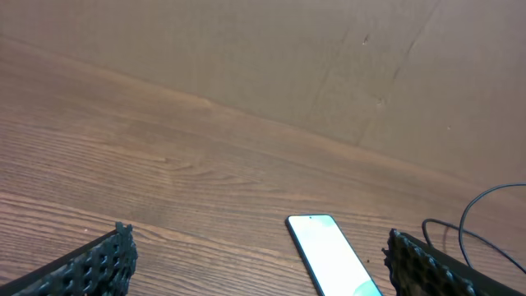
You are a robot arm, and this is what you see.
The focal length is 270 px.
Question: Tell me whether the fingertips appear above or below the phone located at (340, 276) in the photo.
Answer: The fingertips appear above the phone located at (340, 276) in the photo.

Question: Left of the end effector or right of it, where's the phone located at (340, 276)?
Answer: Aligning the TCP with the phone located at (340, 276) requires a shift to the right.

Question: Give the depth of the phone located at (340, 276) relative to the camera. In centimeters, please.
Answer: The scene depth at the phone located at (340, 276) is 30.0 centimeters.

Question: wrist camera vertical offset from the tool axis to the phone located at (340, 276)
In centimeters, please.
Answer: In the tool frame, the up-or-down offset from the tool line to the phone located at (340, 276) is 19.0 centimeters down.

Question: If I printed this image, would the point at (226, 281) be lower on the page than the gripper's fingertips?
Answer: Yes.

